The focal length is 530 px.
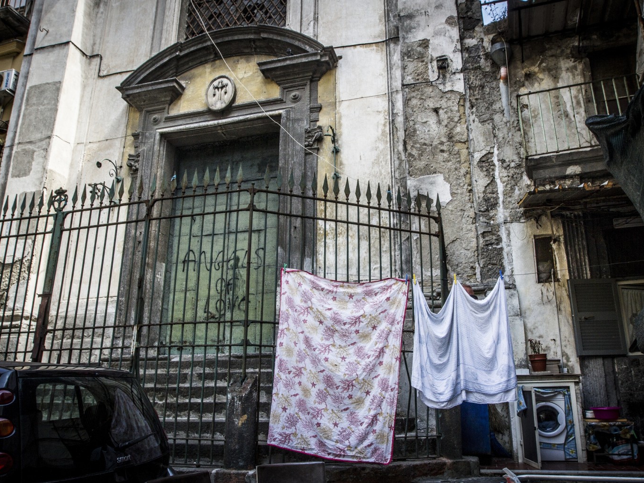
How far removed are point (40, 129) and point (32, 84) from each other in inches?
38.1

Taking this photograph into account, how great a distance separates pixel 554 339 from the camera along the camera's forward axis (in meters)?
6.41

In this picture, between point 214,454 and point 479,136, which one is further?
point 479,136

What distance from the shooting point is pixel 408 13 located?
781 centimetres

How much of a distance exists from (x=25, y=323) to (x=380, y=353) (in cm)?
569

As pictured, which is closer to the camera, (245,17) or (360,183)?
(360,183)

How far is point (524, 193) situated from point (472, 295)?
1.59 metres

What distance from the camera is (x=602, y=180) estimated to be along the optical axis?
21.7 ft

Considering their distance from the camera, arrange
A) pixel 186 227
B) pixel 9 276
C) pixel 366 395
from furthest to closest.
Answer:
pixel 186 227
pixel 9 276
pixel 366 395

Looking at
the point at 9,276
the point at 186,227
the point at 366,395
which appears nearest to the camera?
the point at 366,395

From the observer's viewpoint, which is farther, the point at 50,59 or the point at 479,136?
the point at 50,59

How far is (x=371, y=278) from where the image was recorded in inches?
276

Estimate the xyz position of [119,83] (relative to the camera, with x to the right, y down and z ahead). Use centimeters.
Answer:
(-349, -273, 917)

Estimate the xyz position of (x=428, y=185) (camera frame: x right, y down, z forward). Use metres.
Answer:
(1.43, -0.76, 7.02)

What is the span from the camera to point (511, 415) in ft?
20.0

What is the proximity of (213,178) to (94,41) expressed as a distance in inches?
139

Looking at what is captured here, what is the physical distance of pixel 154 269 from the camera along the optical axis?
7813 mm

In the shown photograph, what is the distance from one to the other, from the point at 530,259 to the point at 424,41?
11.5ft

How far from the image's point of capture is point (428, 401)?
16.2ft

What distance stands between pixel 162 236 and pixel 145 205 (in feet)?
1.74

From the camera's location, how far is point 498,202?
6860mm

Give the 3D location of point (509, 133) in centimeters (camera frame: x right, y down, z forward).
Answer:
(257, -148, 712)

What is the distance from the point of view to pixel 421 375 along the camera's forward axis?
195 inches
